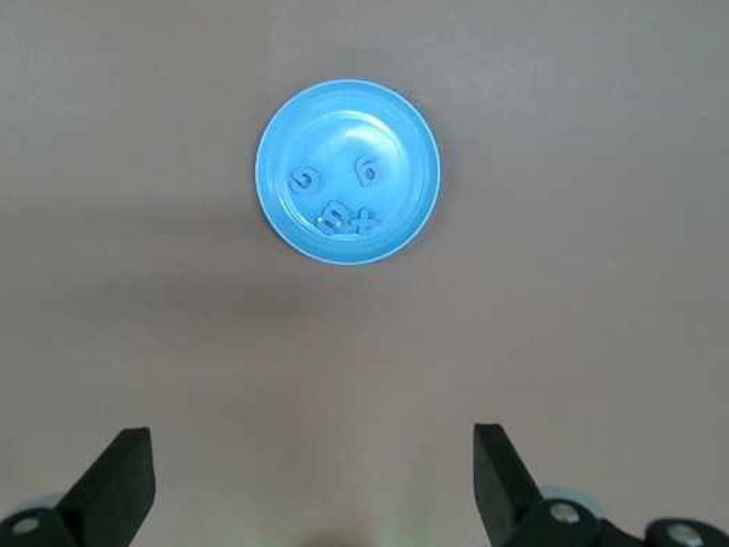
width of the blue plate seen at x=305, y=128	19.8 centimetres.
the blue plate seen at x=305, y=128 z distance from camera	59.0 centimetres.
